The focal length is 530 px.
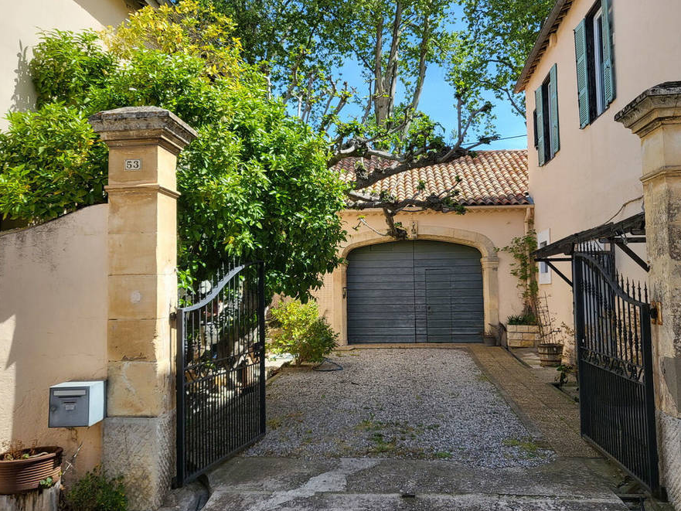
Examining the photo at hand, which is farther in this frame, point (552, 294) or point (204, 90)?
point (552, 294)

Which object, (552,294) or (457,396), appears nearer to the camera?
(457,396)

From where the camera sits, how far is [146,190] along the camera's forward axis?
12.9 ft

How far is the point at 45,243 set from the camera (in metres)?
4.02

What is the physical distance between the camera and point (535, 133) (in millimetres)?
12343

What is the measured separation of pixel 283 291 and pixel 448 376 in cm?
362

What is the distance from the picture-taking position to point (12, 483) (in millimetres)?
3598

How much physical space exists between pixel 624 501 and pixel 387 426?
106 inches

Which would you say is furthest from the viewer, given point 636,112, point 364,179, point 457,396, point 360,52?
point 360,52

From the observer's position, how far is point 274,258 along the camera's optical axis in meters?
6.45

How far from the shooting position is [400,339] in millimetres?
13487

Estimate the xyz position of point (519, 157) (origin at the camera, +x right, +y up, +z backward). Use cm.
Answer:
(559, 306, -1639)

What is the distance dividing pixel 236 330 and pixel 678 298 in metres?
3.67

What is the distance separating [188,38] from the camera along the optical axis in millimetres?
6685

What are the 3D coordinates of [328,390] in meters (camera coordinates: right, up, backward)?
(-0.19, -2.05, -8.13)

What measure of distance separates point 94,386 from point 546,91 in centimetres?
1043

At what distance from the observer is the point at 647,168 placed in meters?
3.71

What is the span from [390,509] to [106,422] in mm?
2143

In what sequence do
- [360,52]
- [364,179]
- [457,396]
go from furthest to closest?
[360,52] → [364,179] → [457,396]

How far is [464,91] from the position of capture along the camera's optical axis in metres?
8.92

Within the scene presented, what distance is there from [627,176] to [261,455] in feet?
19.2

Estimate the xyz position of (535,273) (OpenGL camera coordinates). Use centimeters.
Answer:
(455, -41, -1233)

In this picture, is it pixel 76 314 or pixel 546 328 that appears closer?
pixel 76 314
